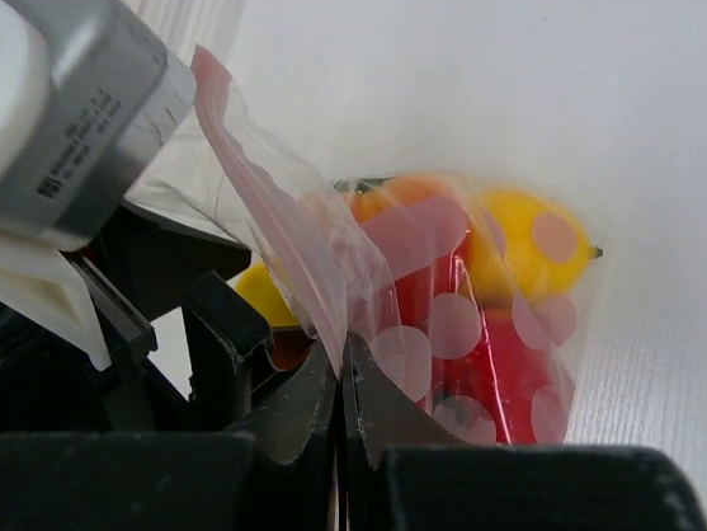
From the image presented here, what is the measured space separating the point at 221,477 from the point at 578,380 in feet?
0.92

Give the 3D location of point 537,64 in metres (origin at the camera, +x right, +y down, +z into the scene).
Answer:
(0.117, -0.127, 0.314)

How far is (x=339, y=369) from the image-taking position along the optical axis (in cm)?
11.4

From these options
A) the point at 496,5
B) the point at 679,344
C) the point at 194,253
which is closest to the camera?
the point at 194,253

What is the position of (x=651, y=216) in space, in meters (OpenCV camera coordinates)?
(0.169, -0.028, 0.280)

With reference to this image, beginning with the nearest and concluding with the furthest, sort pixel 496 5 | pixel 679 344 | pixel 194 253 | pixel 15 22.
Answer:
pixel 15 22
pixel 194 253
pixel 679 344
pixel 496 5

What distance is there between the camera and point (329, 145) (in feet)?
1.13

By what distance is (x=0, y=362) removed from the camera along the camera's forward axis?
114 mm

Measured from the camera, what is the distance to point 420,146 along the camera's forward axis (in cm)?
32.5

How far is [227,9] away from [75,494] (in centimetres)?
42.5

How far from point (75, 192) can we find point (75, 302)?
2.7 centimetres

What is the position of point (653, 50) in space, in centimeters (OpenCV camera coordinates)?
(18.0, -12.9, 29.7)

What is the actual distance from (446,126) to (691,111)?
0.14 metres

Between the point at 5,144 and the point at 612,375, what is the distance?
287mm

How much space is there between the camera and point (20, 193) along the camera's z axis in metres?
0.08

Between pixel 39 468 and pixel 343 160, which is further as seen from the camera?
pixel 343 160

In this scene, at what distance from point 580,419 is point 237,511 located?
0.28 metres

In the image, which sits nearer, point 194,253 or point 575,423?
point 194,253

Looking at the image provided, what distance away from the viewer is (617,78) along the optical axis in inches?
11.78

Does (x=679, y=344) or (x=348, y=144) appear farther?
(x=348, y=144)

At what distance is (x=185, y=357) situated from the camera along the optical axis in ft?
1.12

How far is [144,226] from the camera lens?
0.593ft

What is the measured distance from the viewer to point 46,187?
0.09 m
